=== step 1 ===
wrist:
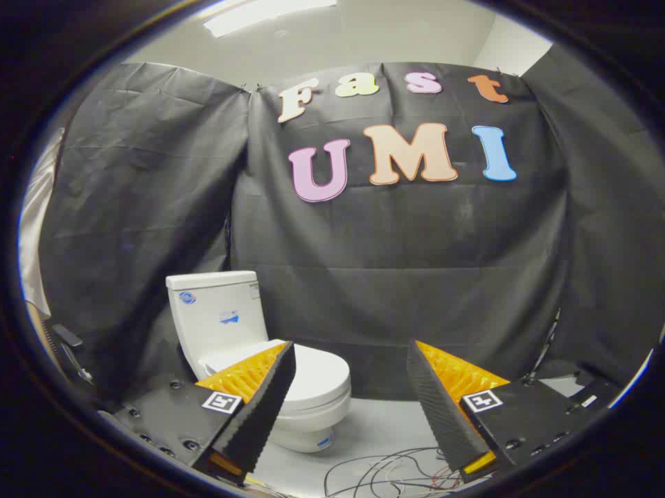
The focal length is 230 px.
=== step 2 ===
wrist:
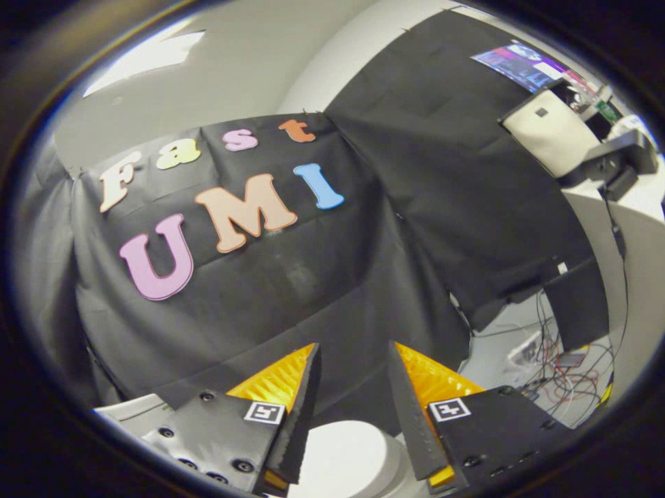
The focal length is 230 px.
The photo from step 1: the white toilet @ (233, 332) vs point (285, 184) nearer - The white toilet @ (233, 332).
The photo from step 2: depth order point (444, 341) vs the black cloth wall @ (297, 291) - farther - Point (444, 341).
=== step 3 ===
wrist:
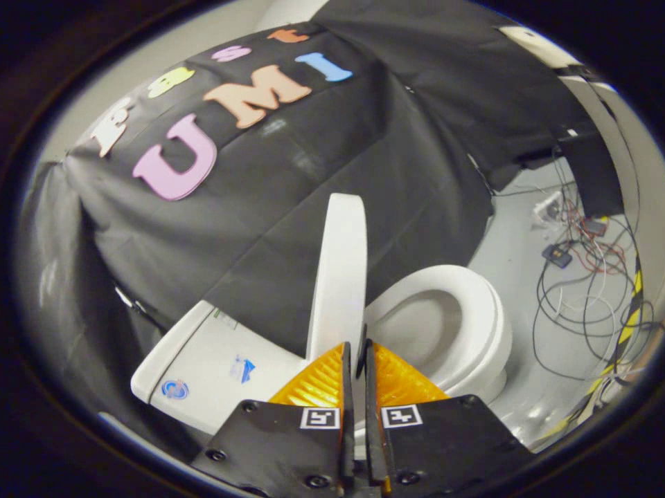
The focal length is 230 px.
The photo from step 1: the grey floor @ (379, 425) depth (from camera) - 59.9 centimetres.
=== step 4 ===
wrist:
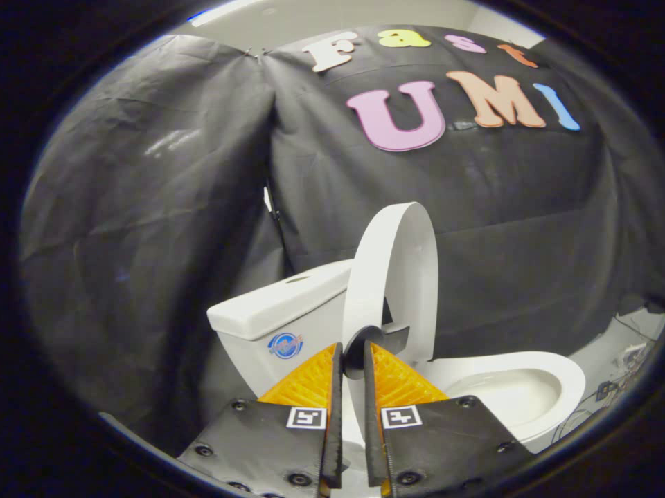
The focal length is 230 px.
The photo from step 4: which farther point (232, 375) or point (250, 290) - Point (250, 290).
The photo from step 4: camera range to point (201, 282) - 43.9 centimetres.
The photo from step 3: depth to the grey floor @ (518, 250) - 65.0 centimetres.
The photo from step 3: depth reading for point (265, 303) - 68.9 centimetres.
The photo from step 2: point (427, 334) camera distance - 87.2 centimetres.
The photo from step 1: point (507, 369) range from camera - 65.8 centimetres.
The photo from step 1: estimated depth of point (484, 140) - 67.5 centimetres.
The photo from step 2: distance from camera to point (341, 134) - 130.7 centimetres.
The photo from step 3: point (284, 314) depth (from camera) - 70.8 centimetres.
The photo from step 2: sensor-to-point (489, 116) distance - 60.4 centimetres.
